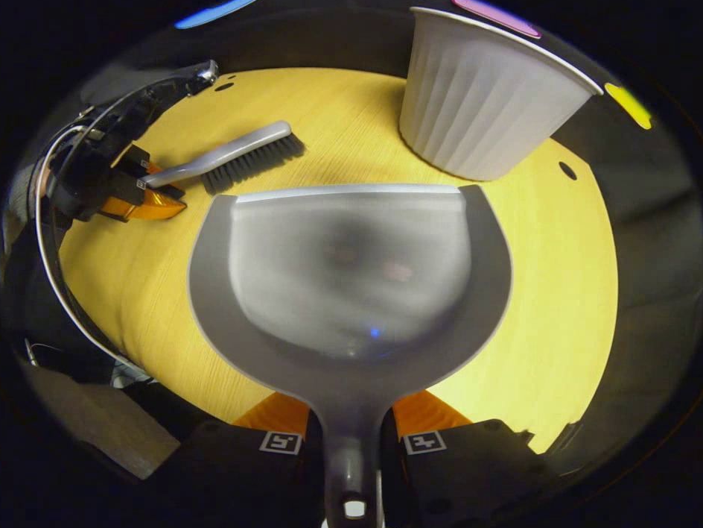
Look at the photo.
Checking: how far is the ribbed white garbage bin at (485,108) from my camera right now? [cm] About 14 centimeters from the camera.
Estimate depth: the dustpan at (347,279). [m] The camera is 0.17 meters from the dustpan at (347,279).
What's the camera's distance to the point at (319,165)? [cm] Maybe 27 centimeters.
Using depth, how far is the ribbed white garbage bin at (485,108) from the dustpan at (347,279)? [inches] Close to 8 inches.
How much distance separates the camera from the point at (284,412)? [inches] Maybe 4 inches.
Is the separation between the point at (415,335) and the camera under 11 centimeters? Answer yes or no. no
